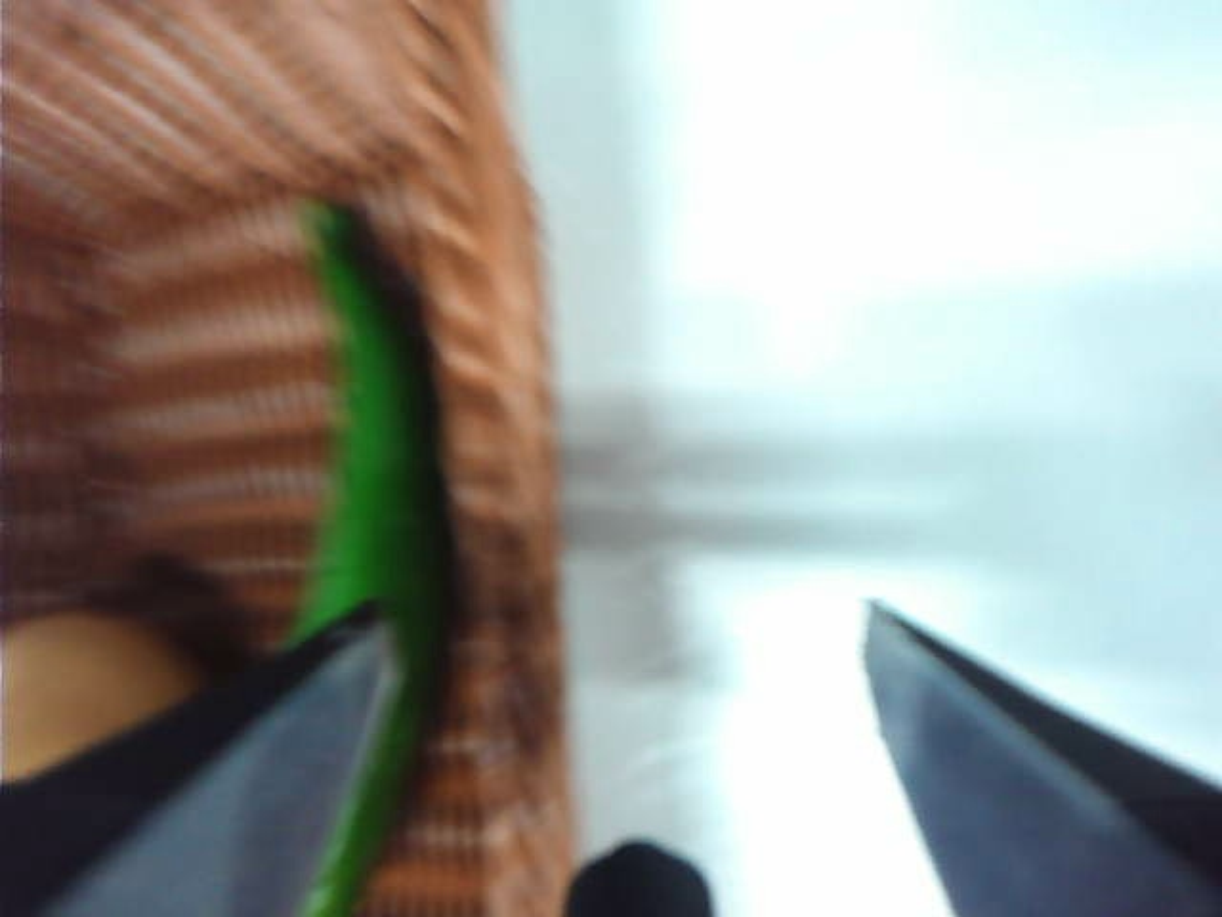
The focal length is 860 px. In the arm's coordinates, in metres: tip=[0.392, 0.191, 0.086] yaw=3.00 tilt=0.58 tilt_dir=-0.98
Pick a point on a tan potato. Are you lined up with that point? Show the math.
Tan potato: pixel (86, 677)
Where the gripper would land: (625, 622)
Offset right in the picture ~ -0.124 m
Offset up in the picture ~ -0.020 m
Picture right, in the arm's axes = (cos(yaw), sin(yaw)) = (cos(3.00), sin(3.00)) = (-0.990, 0.141)
Picture up, in the arm's axes = (-sin(yaw), cos(yaw)) = (-0.141, -0.990)
Move = offset right * picture right + offset up * picture up = -0.124 * (-0.990, 0.141) + (-0.020) * (-0.141, -0.990) = (0.126, 0.002) m
Target = tip + move = (0.392, 0.191) + (0.126, 0.002) = (0.518, 0.193) m
Distance to move = sqrt(0.126**2 + 0.002**2) = 0.126 m
Lined up (within 0.02 m)? 0.126 >= 0.02, so no
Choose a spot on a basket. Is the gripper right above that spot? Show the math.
Basket: pixel (172, 125)
Where the gripper would land: (625, 622)
Offset right in the picture ~ -0.123 m
Offset up in the picture ~ 0.106 m
Picture right, in the arm's axes = (cos(yaw), sin(yaw)) = (cos(3.00), sin(3.00)) = (-0.990, 0.141)
Picture up, in the arm's axes = (-sin(yaw), cos(yaw)) = (-0.141, -0.990)
Move = offset right * picture right + offset up * picture up = -0.123 * (-0.990, 0.141) + 0.106 * (-0.141, -0.990) = (0.107, -0.122) m
Target = tip + move = (0.392, 0.191) + (0.107, -0.122) = (0.499, 0.069) m
Distance to move = sqrt(0.107**2 + (-0.122)**2) = 0.162 m
Lined up (within 0.02 m)? 0.162 >= 0.02, so no
